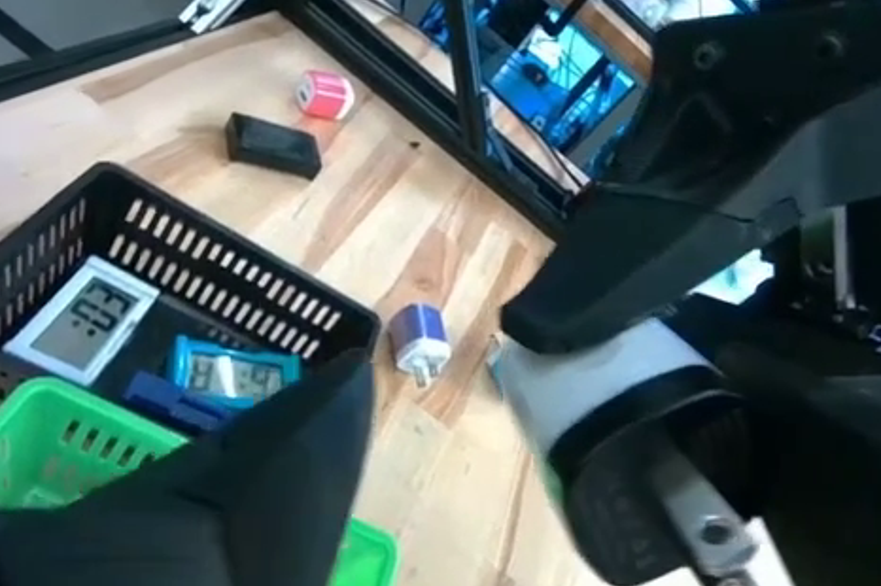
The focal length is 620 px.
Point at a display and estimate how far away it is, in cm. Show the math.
Pixel: (80, 327)
Opposite edges: (53, 297), (118, 351)
Apparent size = √((118 - 53)² + (351 - 297)²) = 85 px
True size ≈ 3.6 cm
Depth = focal length · true size / apparent size = 620 · 3.6 / 85 = 26.3 cm
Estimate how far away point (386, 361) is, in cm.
39.2
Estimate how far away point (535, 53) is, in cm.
261.8
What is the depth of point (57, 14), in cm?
154.7
